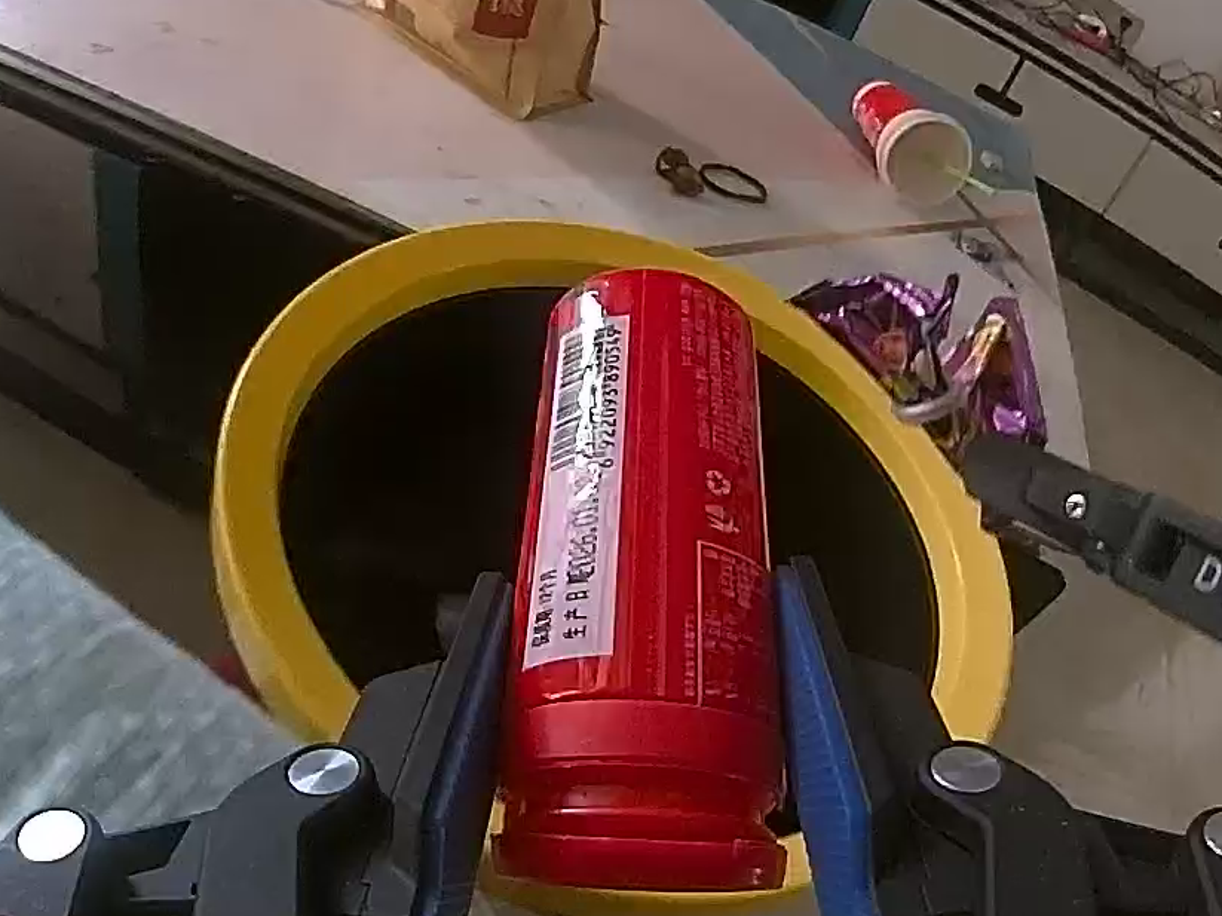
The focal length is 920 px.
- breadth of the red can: 3.2 cm
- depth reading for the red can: 9.8 cm
